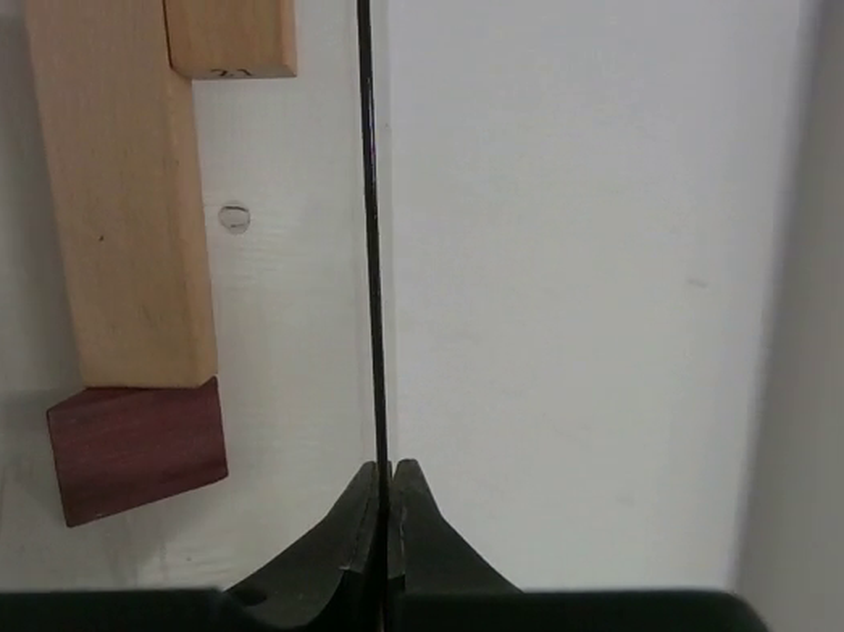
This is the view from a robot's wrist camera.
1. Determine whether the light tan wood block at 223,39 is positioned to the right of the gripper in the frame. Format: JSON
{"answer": false}
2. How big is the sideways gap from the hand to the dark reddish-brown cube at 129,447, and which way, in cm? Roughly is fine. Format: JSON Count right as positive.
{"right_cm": -7}
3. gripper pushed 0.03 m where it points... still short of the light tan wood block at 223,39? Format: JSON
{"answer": true}
